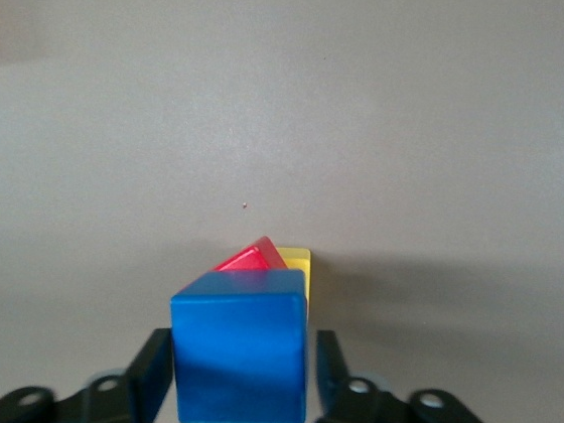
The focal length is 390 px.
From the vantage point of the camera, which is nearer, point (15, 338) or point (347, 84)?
point (347, 84)

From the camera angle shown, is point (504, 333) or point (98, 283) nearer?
point (504, 333)

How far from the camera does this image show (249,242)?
29.2cm

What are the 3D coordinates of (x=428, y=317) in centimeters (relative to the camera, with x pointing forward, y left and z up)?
(28.4, -10.6, -7.7)

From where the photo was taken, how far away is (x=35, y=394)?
0.351 ft

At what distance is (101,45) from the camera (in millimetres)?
294

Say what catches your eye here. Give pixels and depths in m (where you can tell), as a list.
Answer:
- blue block (242,348): 0.143 m
- red block (252,258): 0.196 m
- yellow cube (298,262)

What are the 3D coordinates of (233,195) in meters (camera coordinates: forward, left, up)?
(0.291, 0.037, 0.012)

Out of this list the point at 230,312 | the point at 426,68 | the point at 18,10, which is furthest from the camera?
the point at 18,10

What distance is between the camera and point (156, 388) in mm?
134

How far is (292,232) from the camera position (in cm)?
28.9

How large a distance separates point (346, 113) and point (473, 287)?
6.10 inches

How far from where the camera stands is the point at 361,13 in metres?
0.279

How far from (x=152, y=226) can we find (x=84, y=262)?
0.209ft

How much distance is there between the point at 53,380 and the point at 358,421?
0.305 metres

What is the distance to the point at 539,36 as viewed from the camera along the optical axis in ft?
0.888

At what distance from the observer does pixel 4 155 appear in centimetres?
30.4

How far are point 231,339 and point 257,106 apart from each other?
19.1 centimetres
